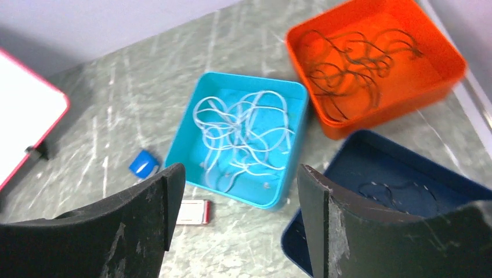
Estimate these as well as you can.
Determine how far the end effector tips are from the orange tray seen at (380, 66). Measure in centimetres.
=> My estimate: 34.3 centimetres.
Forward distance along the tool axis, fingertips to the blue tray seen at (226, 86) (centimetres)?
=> 27.9 centimetres along the approach axis.
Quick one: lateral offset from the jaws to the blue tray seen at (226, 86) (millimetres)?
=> Probably 38 millimetres left.
